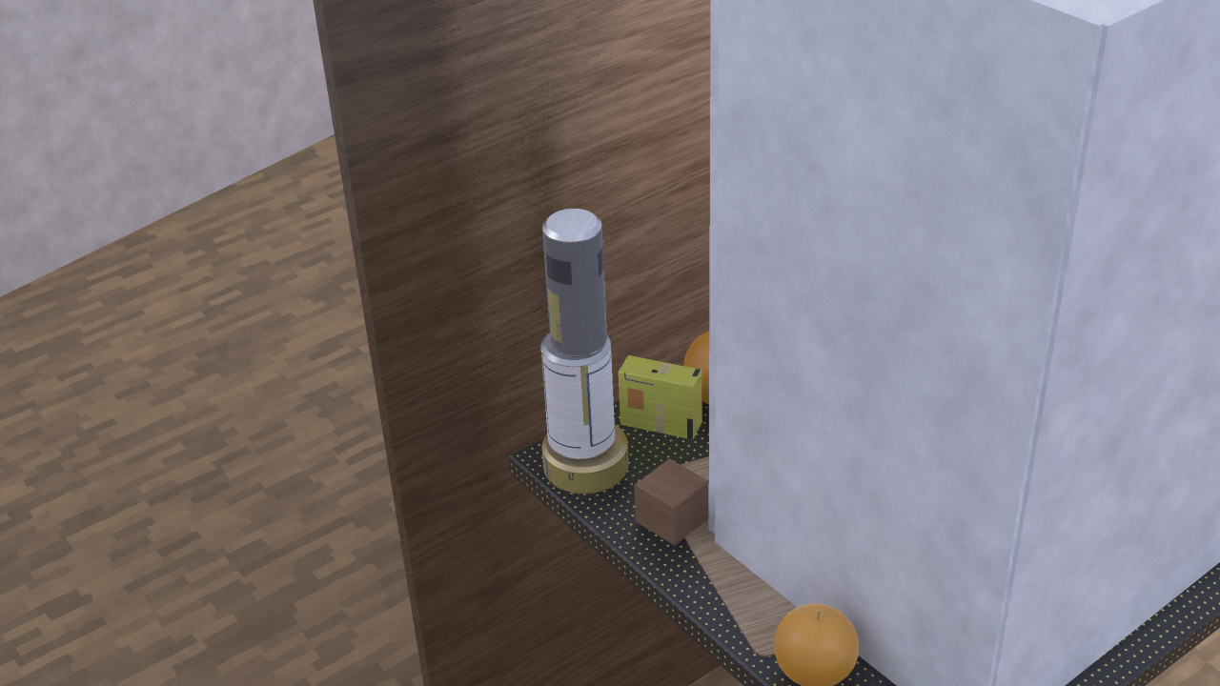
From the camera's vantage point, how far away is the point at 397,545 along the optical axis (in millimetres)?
2737

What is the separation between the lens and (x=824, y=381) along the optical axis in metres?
1.202

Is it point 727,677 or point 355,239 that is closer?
point 355,239

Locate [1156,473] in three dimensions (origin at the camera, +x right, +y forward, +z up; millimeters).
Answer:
(430, 1205, -102)

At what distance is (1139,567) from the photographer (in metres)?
1.274

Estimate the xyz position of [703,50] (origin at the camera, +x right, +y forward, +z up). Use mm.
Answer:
(111, 1813, 346)

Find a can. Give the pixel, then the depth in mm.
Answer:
(575, 282), 1368 mm

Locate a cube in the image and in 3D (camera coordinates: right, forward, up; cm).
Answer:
[672, 501], at (5.8, 141.5, -14.7)

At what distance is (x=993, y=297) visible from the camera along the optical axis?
3.331 feet

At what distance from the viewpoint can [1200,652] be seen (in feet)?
8.112

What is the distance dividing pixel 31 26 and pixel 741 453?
243.0 centimetres

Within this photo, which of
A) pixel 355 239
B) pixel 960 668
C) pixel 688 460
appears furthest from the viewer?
pixel 355 239

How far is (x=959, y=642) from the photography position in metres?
1.200

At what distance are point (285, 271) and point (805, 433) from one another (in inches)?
94.43

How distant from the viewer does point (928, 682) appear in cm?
125.5

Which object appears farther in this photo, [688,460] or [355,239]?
[355,239]

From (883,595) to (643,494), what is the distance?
0.883ft

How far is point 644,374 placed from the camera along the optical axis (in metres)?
1.540

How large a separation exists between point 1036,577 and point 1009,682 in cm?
11.0
